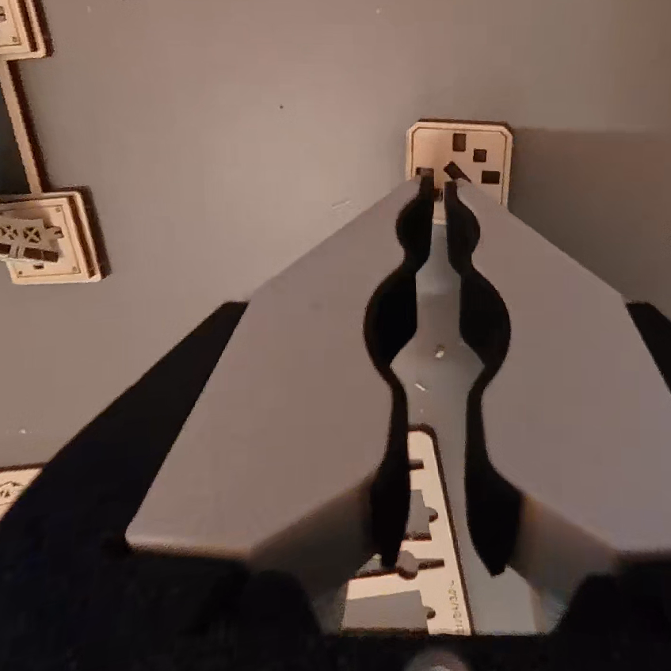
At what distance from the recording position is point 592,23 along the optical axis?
13.0cm

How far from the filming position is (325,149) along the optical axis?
159mm

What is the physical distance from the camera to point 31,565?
0.072 m

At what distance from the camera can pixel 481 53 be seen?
13.9cm

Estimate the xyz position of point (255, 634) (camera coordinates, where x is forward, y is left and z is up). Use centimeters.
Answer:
(6.2, 0.6, -2.6)

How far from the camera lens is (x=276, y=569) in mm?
70

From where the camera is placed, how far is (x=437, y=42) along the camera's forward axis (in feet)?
0.462

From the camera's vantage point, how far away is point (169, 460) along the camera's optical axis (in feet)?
0.261

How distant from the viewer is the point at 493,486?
74 millimetres

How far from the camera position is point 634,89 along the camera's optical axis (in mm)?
134
